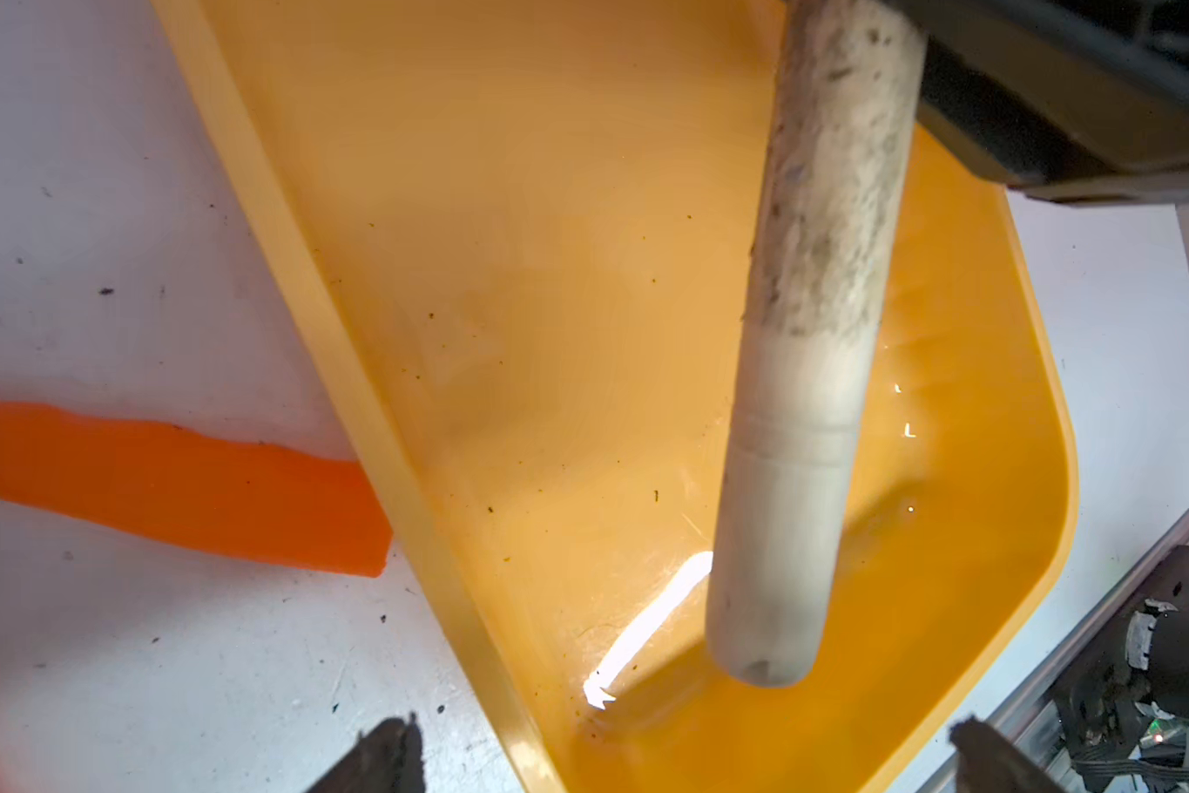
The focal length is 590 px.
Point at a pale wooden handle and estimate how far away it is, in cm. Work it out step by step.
Location: (816, 342)
Edges: (745, 306), (879, 324)
Apparent span = √((879 − 745)² + (324 − 306)²) = 135 px
Actual span ≈ 2.2 cm
Distance = focal length × actual span / apparent span = 590 × 2.2 / 135 = 9.6 cm
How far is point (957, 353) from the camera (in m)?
0.266
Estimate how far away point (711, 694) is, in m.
0.229
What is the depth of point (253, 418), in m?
0.169
